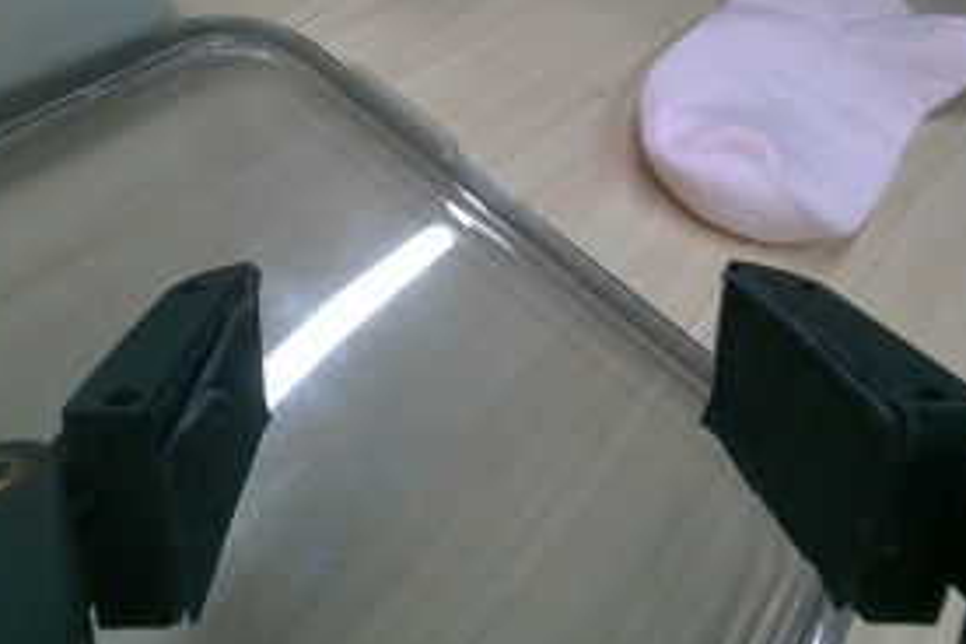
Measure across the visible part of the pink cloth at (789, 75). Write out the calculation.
Real span ≈ 7.8 cm
Edges: (715, 14), (895, 164)
Span in pixels = √((895 − 715)² + (164 − 14)²) = 234 px
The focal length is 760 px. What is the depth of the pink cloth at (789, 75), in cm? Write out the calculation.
Depth = focal length × real span ÷ span in pixels = 760 × 7.8 ÷ 234 = 25.3 cm
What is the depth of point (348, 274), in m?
0.173
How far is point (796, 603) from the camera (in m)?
0.147
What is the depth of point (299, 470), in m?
0.145
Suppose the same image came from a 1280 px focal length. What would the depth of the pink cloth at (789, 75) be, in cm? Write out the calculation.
Depth = focal length × real span ÷ span in pixels = 1280 × 7.8 ÷ 234 = 42.7 cm
